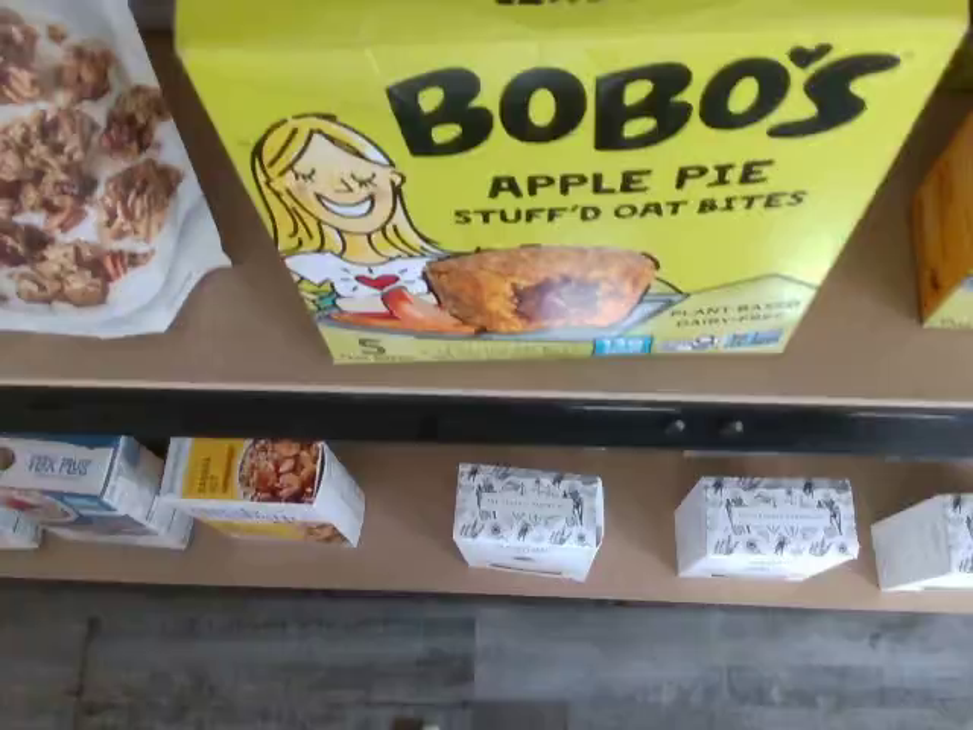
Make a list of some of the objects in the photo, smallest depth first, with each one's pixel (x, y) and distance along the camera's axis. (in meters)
- yellow Bobo's box: [441, 180]; 0.216 m
- white granola bag: [107, 225]; 0.277 m
- white patterned box: [788, 530]; 0.753 m
- white patterned box: [537, 522]; 0.766 m
- white and yellow box: [253, 488]; 0.769 m
- white and yellow box: [84, 487]; 0.775 m
- white patterned box: [926, 545]; 0.792 m
- white and yellow box: [17, 531]; 0.907 m

